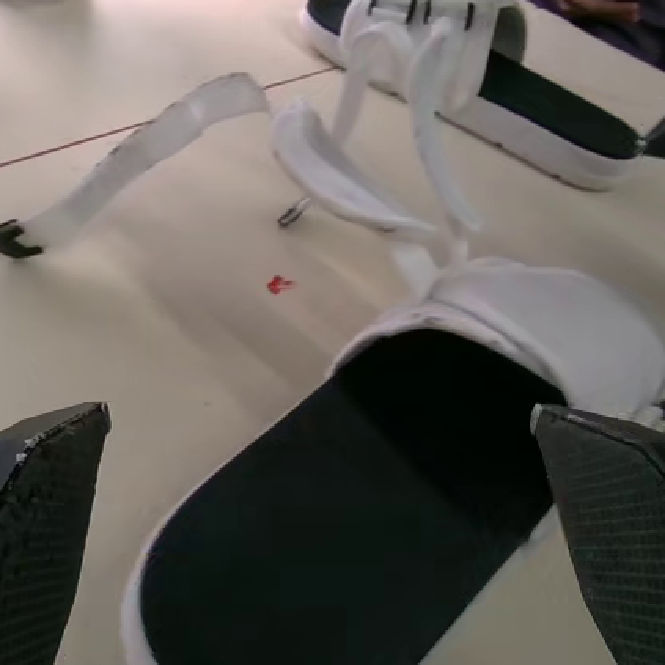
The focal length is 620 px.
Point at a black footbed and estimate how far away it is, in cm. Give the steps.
Location: (308, 574)
Edge pixels: (257, 440), (451, 623)
Size in the image = sqrt((451 - 257)^2 + (623 - 440)^2) = 267 px
Real size: about 7.2 cm
Distance from the camera = focal length * real size / size in the image = 620 * 7.2 / 267 = 16.7 cm
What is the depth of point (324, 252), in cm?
27.3
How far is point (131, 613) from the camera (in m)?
0.140
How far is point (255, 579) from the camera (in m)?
0.152
